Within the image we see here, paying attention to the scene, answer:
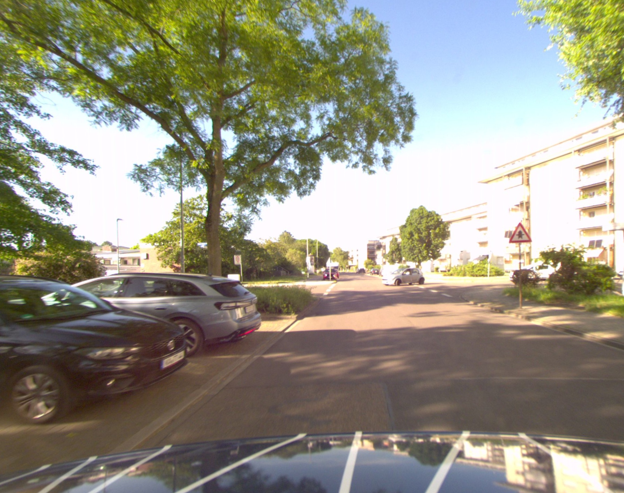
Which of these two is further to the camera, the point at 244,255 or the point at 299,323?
the point at 244,255

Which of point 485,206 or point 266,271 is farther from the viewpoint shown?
point 485,206

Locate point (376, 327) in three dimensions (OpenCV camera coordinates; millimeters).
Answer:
(1866, 2267, 8559)

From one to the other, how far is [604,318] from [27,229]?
19.9 m

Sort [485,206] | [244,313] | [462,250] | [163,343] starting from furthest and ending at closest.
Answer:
[462,250], [485,206], [244,313], [163,343]

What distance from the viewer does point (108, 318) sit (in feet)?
17.0

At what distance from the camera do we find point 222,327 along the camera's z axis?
595cm

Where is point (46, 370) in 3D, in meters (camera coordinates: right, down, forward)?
(-2.62, 1.27, 3.57)

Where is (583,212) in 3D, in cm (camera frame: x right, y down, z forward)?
(3749, -490, 3897)

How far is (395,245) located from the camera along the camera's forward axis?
73028 millimetres

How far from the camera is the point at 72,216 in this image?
16.7 metres

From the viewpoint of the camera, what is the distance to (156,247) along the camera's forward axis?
36.3 m

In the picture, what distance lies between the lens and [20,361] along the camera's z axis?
3.59 metres

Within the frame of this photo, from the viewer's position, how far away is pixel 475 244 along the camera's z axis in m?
62.3

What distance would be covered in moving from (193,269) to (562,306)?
114 feet

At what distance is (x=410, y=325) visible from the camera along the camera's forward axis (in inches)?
337

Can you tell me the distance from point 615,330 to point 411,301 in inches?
328

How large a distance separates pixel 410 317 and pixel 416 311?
158 centimetres

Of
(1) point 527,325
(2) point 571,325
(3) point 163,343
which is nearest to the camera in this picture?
(3) point 163,343

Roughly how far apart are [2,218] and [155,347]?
13.7 meters

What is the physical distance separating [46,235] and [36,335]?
11986 mm

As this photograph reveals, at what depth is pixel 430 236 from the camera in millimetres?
55233

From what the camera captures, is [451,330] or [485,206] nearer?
[451,330]
